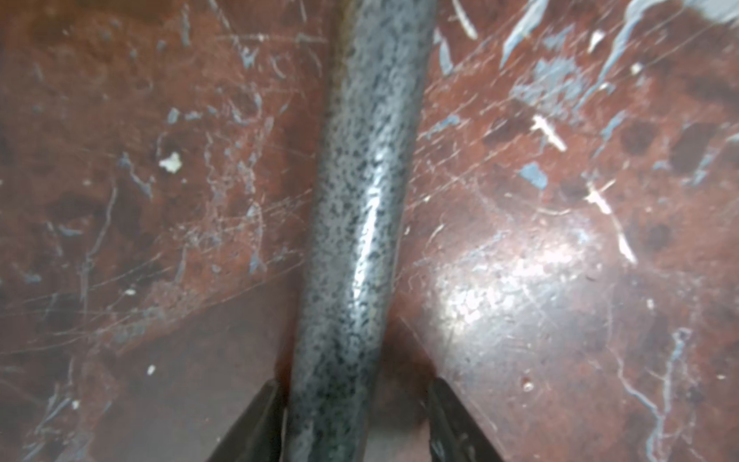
> For this image, determine the depth of the spot at <193, 22>.
80 millimetres
> Which sits in front relative to the camera, the spot at <311, 432> or the spot at <555, 389>?
The spot at <311, 432>
> Which has the lower depth value, the spot at <535, 447> or the spot at <155, 3>?
The spot at <155, 3>
> The spot at <155, 3> from the spot at <279, 33>, distance?
36 millimetres
> Could you check if the spot at <16, 340> is closer to the camera than 60 millimetres? (Y/N)
N
> Compute the depth of the spot at <279, 33> in camera coordinates.
81 millimetres
> How far is the spot at <16, 340> located from the spot at <311, 432>?
106 millimetres
